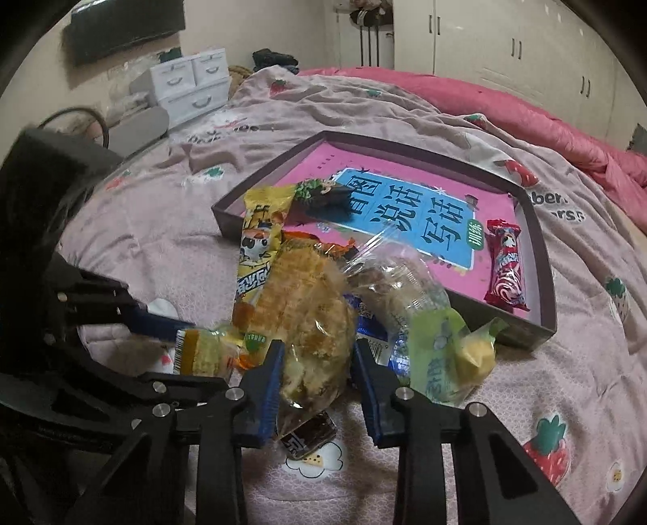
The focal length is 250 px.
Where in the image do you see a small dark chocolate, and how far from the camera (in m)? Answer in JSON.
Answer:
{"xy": [307, 436], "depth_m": 0.112}

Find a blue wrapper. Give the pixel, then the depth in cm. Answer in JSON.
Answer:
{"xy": [372, 323], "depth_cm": 11.8}

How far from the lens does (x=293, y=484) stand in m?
0.10

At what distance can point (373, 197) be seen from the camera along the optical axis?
0.822 feet

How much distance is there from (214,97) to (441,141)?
1.43 m

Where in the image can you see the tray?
[538,323]

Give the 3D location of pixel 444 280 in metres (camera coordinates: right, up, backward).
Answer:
(0.098, 0.001, -0.179)

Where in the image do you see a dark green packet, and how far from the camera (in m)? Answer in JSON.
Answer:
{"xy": [323, 194], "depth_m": 0.212}

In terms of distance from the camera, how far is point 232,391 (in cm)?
7.6

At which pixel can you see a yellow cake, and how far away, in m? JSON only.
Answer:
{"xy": [449, 355], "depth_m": 0.118}

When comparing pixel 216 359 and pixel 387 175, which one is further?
pixel 387 175

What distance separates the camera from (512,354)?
0.445ft

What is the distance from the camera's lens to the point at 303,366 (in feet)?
0.34

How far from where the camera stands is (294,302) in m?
0.14

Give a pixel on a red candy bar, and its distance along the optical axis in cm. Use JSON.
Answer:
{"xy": [505, 262], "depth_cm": 15.6}

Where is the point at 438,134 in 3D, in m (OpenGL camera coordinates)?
(0.212, 0.266, -0.351)

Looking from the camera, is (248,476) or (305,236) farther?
(305,236)

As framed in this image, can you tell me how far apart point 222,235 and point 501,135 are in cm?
56.4

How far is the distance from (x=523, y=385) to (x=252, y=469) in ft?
0.59

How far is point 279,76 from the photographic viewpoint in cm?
53.9

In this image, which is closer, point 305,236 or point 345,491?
point 345,491

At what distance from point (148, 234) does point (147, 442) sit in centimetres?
26.4

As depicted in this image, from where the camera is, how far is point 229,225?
0.21 m
